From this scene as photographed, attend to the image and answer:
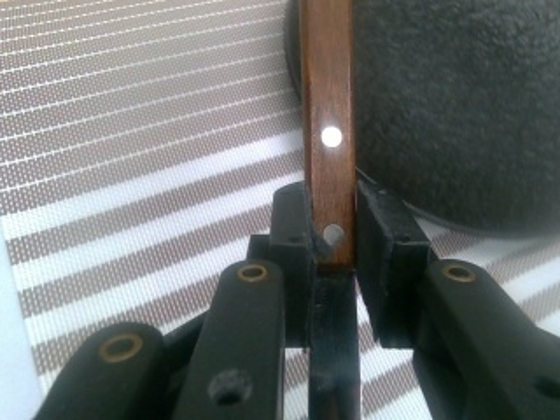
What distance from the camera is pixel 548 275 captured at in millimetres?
192

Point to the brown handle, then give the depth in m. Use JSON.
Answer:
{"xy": [328, 112], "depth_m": 0.100}

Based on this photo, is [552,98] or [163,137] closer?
[163,137]

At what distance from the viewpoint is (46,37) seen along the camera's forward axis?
8.02 inches

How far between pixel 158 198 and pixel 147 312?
0.051 meters

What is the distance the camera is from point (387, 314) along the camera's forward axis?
0.259 ft

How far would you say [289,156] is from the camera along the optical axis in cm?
19.5

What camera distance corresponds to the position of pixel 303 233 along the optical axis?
3.14 inches

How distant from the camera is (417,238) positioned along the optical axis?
7.6 centimetres

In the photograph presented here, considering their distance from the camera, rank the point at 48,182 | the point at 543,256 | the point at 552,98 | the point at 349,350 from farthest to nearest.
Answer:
the point at 552,98 → the point at 543,256 → the point at 48,182 → the point at 349,350

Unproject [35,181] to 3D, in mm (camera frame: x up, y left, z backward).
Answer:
(13, 110, -175)

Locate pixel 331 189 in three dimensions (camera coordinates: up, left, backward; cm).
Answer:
(0.5, -1.4, -9.9)

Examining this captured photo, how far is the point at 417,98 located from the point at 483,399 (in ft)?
0.606

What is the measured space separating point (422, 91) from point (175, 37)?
0.141 metres

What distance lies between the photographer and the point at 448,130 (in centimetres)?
20.2

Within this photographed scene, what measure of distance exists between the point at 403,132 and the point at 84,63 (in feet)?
0.555

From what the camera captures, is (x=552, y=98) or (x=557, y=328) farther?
(x=552, y=98)

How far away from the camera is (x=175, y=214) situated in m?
0.177
